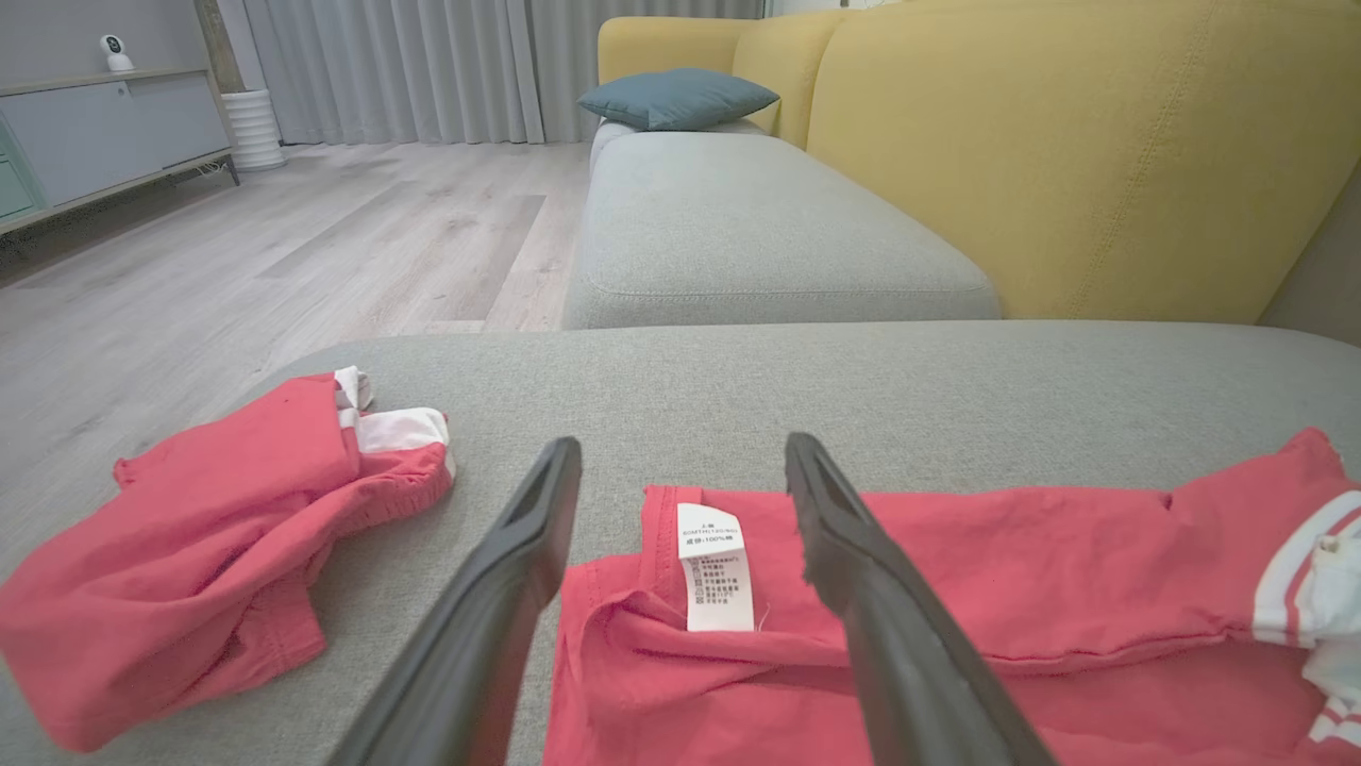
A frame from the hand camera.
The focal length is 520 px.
1. Cropping away the half of the image with the garment near (157, 618), which half would be kept, left or right?
right
2. Suppose the image is mirrored so that its left and right trade places. Is the garment near (157, 618) then on the left or right side?
right
